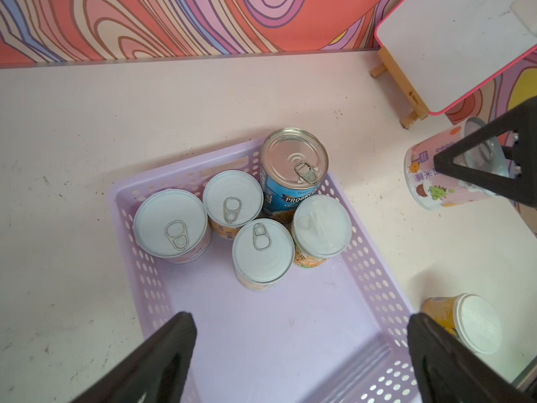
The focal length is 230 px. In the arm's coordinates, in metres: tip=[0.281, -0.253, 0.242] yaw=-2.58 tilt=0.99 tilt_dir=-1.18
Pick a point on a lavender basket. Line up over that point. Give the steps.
Lavender basket: pixel (309, 340)
Going straight down, the gripper lands at: (257, 328)
Error right in the picture: about 0.069 m
Error up in the picture: about -0.014 m
Picture right, in the arm's axes = (cos(yaw), sin(yaw)) = (cos(-2.58), sin(-2.58)) = (-0.846, -0.533)
Picture up, in the arm's axes = (-sin(yaw), cos(yaw)) = (0.533, -0.846)
Move = error right * picture right + error up * picture up = 0.069 * (-0.846, -0.533) + (-0.014) * (0.533, -0.846) = (-0.066, -0.025) m
Target = tip + move = (0.281, -0.253) + (-0.066, -0.025) = (0.215, -0.278) m
Distance to move = sqrt((-0.066)^2 + (-0.025)^2) = 0.071 m
Lined up before moving (within 0.02 m)? 0.071 >= 0.02, so no
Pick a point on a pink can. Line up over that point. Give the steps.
Pink can: pixel (439, 190)
Going straight down, the gripper lands at: (257, 328)
Error right in the picture: about 0.163 m
Error up in the picture: about 0.117 m
Picture right, in the arm's axes = (cos(yaw), sin(yaw)) = (cos(-2.58), sin(-2.58)) = (-0.846, -0.533)
Picture up, in the arm's axes = (-sin(yaw), cos(yaw)) = (0.533, -0.846)
Move = error right * picture right + error up * picture up = 0.163 * (-0.846, -0.533) + 0.117 * (0.533, -0.846) = (-0.076, -0.186) m
Target = tip + move = (0.281, -0.253) + (-0.076, -0.186) = (0.205, -0.439) m
Distance to move = sqrt((-0.076)^2 + (-0.186)^2) = 0.201 m
Lined up before moving (within 0.02 m)? 0.201 >= 0.02, so no
